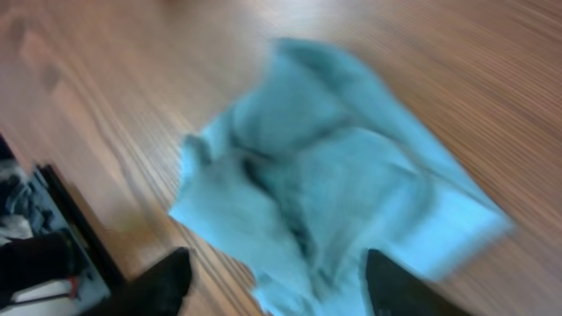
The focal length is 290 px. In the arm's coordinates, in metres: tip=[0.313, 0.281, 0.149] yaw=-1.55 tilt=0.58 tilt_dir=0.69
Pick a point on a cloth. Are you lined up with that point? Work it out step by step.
Cloth: at (322, 179)
Spot straight below the gripper: (346, 203)
Error right in the picture ~ -0.020 m
Error up in the picture ~ 0.019 m
Picture right, in the arm's axes = (cos(yaw), sin(yaw)) = (cos(-1.55), sin(-1.55)) = (0.021, -1.000)
Picture up, in the arm's axes = (-sin(yaw), cos(yaw)) = (1.000, 0.021)
Move = error right * picture right + error up * picture up = -0.020 * (0.021, -1.000) + 0.019 * (1.000, 0.021) = (0.019, 0.020) m
New position = tip + move = (0.313, 0.281) + (0.019, 0.020) = (0.332, 0.301) m
Length of the move = sqrt(0.019**2 + 0.020**2) = 0.028 m
Lined up (within 0.02 m)? 0.028 >= 0.02, so no
